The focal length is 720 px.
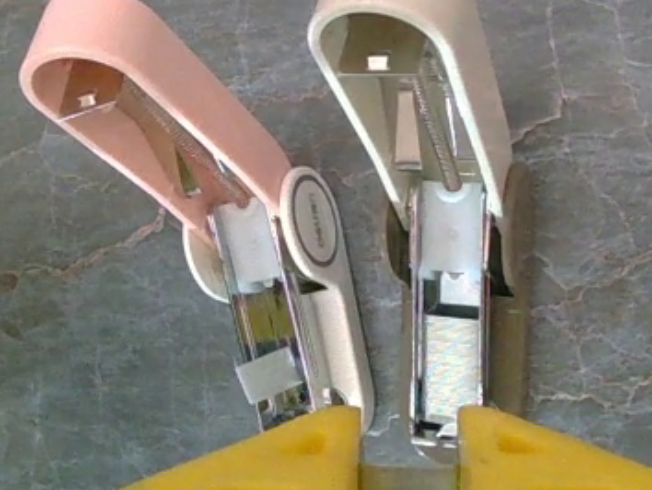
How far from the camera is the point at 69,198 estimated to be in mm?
210

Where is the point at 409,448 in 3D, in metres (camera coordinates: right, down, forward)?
(0.020, 0.046, 0.170)

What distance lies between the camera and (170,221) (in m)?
0.196

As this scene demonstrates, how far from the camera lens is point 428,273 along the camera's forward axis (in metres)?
0.146

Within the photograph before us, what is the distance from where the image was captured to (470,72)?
0.343 feet

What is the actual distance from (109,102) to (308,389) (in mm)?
75

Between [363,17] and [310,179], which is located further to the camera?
[310,179]

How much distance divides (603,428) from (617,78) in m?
0.075

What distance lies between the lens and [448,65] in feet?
0.327

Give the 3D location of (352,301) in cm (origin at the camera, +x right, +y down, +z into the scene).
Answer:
(0.7, 1.3, 17.2)

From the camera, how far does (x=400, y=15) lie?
0.306 ft

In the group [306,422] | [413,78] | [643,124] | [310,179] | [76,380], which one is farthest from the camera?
[76,380]

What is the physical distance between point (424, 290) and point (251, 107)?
0.070m

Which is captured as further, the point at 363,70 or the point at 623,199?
the point at 623,199

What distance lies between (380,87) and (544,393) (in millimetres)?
80

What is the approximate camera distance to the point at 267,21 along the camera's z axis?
0.182 metres

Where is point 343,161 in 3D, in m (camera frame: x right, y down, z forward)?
(0.004, -0.020, 0.174)

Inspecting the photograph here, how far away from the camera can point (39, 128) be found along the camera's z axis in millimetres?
214

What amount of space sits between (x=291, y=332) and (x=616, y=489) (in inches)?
4.02

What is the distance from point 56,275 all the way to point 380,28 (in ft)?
0.474

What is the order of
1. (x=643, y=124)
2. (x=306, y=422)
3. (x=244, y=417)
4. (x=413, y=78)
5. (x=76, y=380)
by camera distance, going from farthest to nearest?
1. (x=76, y=380)
2. (x=244, y=417)
3. (x=643, y=124)
4. (x=413, y=78)
5. (x=306, y=422)

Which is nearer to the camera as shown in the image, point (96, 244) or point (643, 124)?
point (643, 124)

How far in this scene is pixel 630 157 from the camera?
0.146 m
